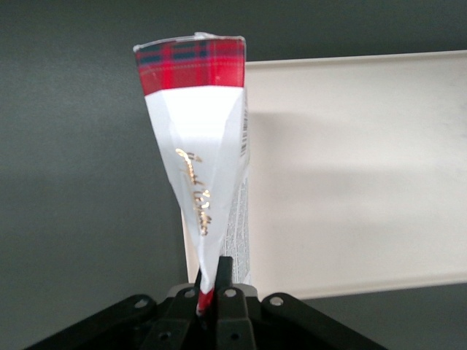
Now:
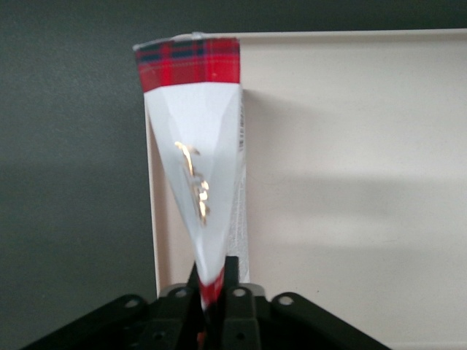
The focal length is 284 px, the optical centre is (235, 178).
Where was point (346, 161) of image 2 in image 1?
[317, 150]
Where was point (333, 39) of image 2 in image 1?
[303, 62]
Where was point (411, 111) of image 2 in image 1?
[360, 111]
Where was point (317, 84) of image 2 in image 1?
[293, 95]
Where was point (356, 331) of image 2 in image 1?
on the gripper
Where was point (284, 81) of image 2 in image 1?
[270, 94]
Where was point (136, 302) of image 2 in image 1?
on the gripper
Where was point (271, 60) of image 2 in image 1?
[259, 79]
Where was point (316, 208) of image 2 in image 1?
[297, 185]
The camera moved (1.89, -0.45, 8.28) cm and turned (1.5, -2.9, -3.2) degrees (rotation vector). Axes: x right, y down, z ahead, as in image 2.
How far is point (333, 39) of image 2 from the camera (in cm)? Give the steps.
In image 1: (303, 62)
Lens distortion: small
Corrected for the turn = (303, 62) rotated by (-1.5, 2.9, 3.2) degrees = (324, 73)
Disparity in y = 73 - 39 = 34 px
Pixels from centre = 73 - 178 = -105 px
Depth = (focal length × move down - pixels from centre × move ahead) / disparity = (284 × (-0.45) - (-105) × 8.28) / 34 = (-127.8 - (-869.4)) / 34 = 741.6 / 34 = 21.8 cm
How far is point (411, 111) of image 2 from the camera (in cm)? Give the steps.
In image 1: (360, 111)
Lens distortion: small
Corrected for the turn = (360, 111) rotated by (-1.5, 2.9, 3.2) degrees = (380, 125)
Disparity in x = 380 - 411 = -31 px
Pixels from centre = 380 - 235 = 145 px
Depth = (focal length × move right - pixels from centre × move ahead) / disparity = (284 × 1.89 - 145 × 8.28) / (-31) = (536.76 - 1200.6) / (-31) = -663.84 / (-31) = 21.4 cm
